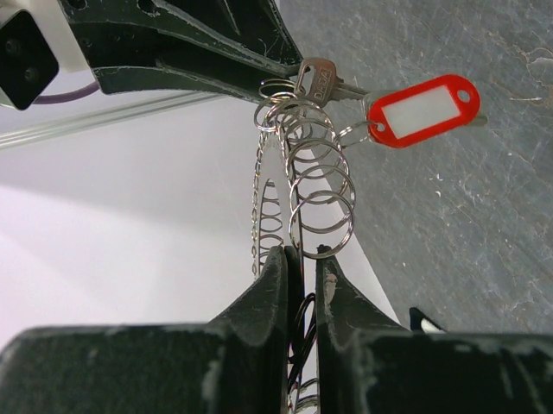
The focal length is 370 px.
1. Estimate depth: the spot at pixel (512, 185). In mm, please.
369
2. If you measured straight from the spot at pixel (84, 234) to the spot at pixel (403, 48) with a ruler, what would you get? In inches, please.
30.2
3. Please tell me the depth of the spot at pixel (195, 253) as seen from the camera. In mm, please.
861
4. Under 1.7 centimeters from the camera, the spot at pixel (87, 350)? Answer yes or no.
no
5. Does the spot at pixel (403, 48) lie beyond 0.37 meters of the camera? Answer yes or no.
yes
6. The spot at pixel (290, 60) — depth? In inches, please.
7.3
